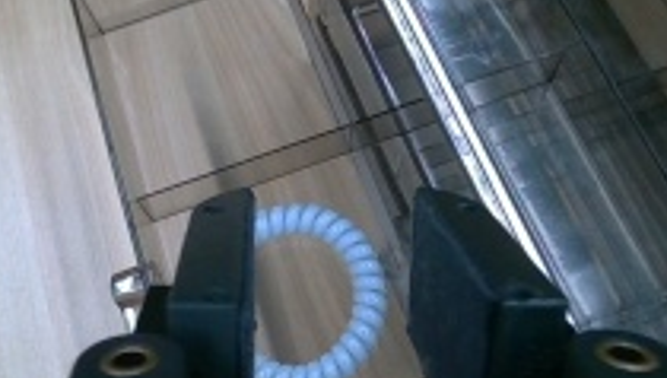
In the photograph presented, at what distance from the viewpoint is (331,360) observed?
181 millimetres

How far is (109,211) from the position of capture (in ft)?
0.914

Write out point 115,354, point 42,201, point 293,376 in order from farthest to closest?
point 42,201
point 293,376
point 115,354

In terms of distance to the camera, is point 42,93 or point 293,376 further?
point 42,93

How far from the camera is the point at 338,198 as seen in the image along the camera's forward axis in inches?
11.09

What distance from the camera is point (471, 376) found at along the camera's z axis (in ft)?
0.262

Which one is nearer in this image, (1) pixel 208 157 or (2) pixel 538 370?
(2) pixel 538 370

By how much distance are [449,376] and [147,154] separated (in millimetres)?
225

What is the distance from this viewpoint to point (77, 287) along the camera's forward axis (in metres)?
0.266

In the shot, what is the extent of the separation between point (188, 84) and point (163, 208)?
0.383ft

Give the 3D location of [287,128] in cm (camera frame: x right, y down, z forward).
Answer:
(-2.0, -2.6, 29.4)

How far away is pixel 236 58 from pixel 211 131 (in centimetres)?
3.8

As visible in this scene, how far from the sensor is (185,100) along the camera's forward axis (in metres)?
0.299

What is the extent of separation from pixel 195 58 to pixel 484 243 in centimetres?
24.3

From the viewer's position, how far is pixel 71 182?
0.928ft

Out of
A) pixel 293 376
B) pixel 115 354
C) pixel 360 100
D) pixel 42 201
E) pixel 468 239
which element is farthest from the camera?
pixel 42 201

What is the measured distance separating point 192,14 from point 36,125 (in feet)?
0.285

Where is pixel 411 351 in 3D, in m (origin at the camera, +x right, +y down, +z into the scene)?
(0.028, 0.060, 0.258)

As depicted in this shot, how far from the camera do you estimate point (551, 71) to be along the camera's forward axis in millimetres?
211

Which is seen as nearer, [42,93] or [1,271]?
[1,271]

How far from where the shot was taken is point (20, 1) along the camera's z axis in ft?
1.043

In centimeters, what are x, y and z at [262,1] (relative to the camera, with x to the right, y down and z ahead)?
(-3.4, -8.7, 31.9)

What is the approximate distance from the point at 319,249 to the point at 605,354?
205 mm
